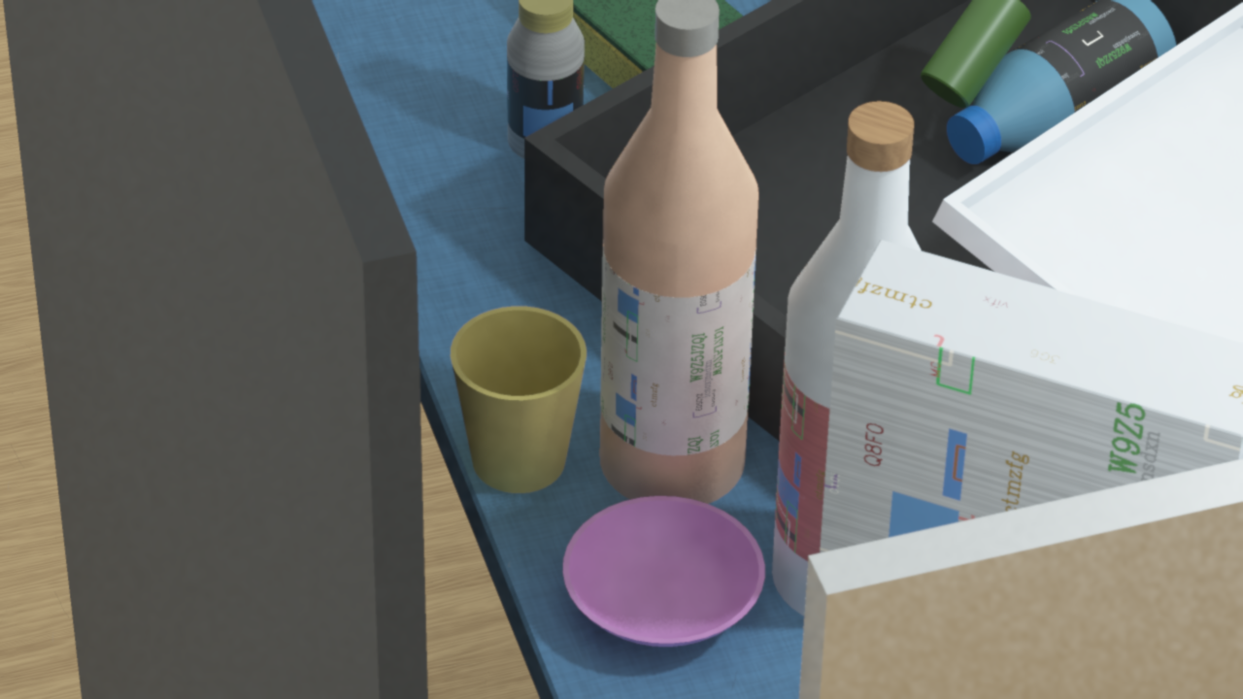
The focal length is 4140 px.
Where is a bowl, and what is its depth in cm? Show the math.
Position in the image: (663, 570)
Edges: (563, 571), (763, 571)
Span in the image = 763 - 563 = 200 px
Physical span ~ 10.0 cm
Depth = focal length * physical span / span in the image = 4140 * 10.0 / 200 = 207.0 cm
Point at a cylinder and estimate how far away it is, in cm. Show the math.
Position in the image: (974, 49)
Edges: (951, 29), (998, 62)
Span in the image = sqrt((998 - 951)**2 + (62 - 29)**2) = 57 px
Physical span ~ 3.2 cm
Depth = focal length * physical span / span in the image = 4140 * 3.2 / 57 = 232.4 cm
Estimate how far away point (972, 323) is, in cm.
178.3
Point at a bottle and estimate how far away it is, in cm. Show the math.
Position in the image: (1059, 76)
Edges: (950, 143), (1156, 7)
Span in the image = sqrt((1156 - 950)**2 + (143 - 7)**2) = 247 px
Physical span ~ 14.7 cm
Depth = focal length * physical span / span in the image = 4140 * 14.7 / 247 = 246.4 cm
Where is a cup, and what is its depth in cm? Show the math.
Position in the image: (519, 394)
Edges: (509, 307), (545, 487)
Span in the image = sqrt((545 - 509)**2 + (487 - 307)**2) = 184 px
Physical span ~ 9.5 cm
Depth = focal length * physical span / span in the image = 4140 * 9.5 / 184 = 213.8 cm
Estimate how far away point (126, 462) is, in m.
2.34
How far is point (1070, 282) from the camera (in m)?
2.05
